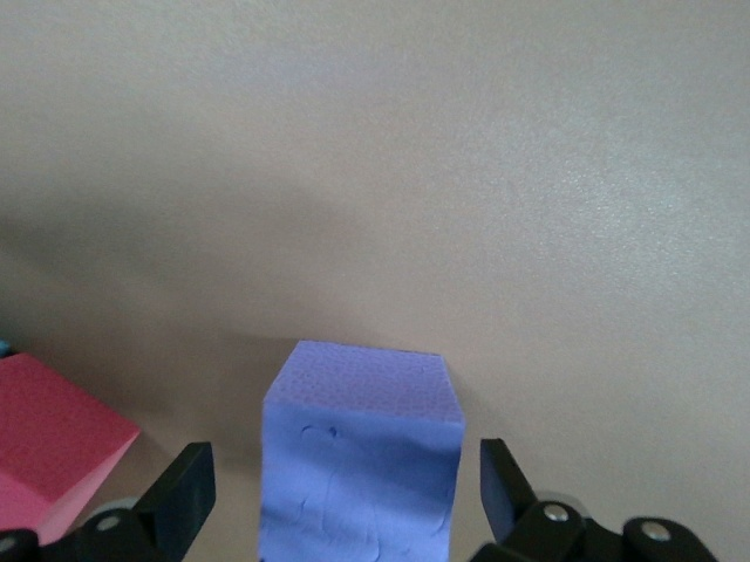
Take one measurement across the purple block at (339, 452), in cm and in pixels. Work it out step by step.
Physical size ≈ 5.4 cm
Edges: (263, 450), (459, 456)
Size in the image = √((459 − 263)² + (456 − 450)²) = 196 px
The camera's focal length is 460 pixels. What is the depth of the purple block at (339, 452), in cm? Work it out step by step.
Depth = focal length × physical size / size in the image = 460 × 5.4 / 196 = 12.7 cm
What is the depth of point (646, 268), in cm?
17.8
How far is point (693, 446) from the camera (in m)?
0.191
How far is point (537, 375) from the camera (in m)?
0.186
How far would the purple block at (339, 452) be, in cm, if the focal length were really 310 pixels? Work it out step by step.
Depth = focal length × physical size / size in the image = 310 × 5.4 / 196 = 8.5 cm
